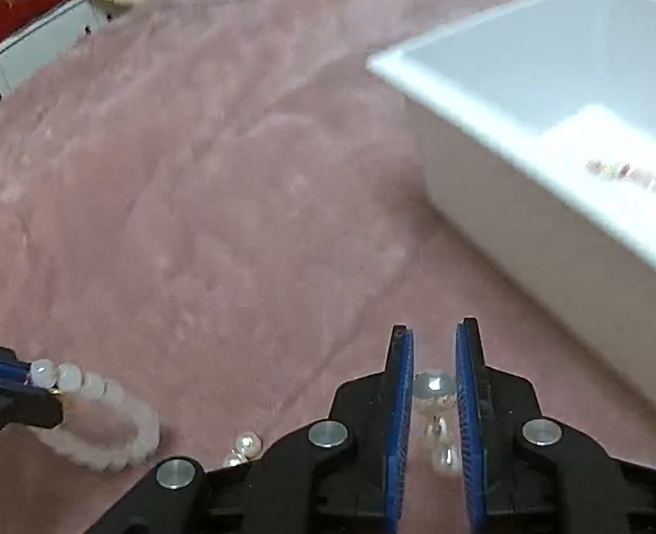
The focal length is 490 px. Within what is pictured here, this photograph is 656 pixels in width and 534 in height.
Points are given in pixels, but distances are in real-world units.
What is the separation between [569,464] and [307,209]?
22.8 cm

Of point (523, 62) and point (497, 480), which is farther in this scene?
point (523, 62)

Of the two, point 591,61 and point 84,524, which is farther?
point 591,61

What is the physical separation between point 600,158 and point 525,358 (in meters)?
0.150

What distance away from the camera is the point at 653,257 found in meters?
0.108

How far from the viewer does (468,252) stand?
249mm

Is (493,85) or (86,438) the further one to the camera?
(493,85)

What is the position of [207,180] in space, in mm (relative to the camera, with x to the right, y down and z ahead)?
(-83, -56, 321)

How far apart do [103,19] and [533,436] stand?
1664mm

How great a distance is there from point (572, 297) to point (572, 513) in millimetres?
134

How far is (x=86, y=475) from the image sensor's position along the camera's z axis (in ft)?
0.692

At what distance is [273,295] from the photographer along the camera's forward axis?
0.253m

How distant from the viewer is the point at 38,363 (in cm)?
16.8

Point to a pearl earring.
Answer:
(437, 413)

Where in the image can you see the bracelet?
[105,421]

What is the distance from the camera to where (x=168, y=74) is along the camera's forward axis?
1.336 ft

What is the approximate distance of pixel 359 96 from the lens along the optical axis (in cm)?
34.3

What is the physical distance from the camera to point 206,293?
0.851 feet

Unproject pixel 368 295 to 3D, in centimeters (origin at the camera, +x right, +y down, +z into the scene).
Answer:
(2.0, 1.4, 24.9)
